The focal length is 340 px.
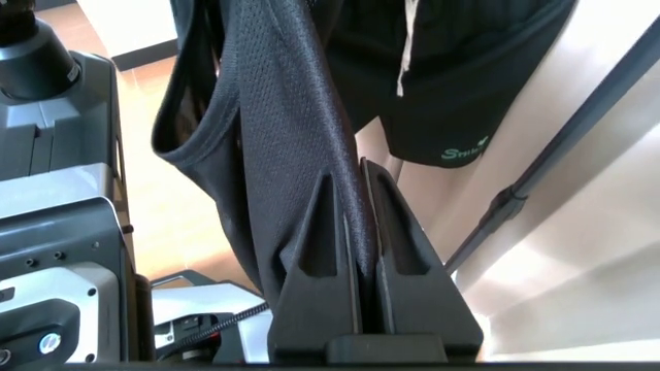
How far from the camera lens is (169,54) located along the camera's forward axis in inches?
63.42

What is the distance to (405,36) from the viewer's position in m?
0.507

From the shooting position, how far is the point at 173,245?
3.832ft

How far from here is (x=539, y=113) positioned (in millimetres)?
612

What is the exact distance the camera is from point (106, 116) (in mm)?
432

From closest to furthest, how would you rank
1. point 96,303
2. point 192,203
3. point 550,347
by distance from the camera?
1. point 96,303
2. point 550,347
3. point 192,203

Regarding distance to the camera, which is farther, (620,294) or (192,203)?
(192,203)

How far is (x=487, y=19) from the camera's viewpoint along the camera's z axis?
0.465 m

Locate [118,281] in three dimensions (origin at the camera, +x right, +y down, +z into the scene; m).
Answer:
(-0.221, 0.102, 0.350)

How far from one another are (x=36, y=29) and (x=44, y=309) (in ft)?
1.052

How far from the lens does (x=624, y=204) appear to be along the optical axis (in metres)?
0.518

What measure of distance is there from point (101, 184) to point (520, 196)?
0.528 metres

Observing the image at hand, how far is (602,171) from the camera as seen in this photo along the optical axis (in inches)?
20.47

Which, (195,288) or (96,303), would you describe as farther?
(195,288)

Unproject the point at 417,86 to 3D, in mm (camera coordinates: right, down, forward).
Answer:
(158, -175, 581)

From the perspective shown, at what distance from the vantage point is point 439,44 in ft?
1.661

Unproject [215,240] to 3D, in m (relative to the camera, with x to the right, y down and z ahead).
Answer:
(-0.396, 0.194, 1.179)

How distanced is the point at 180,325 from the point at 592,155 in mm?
955

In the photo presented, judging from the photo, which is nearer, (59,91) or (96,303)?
(96,303)

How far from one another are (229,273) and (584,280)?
3.187 feet

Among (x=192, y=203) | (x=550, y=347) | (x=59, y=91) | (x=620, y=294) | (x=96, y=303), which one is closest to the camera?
(x=96, y=303)

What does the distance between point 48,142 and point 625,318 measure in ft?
3.087

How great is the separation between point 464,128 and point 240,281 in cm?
83.1
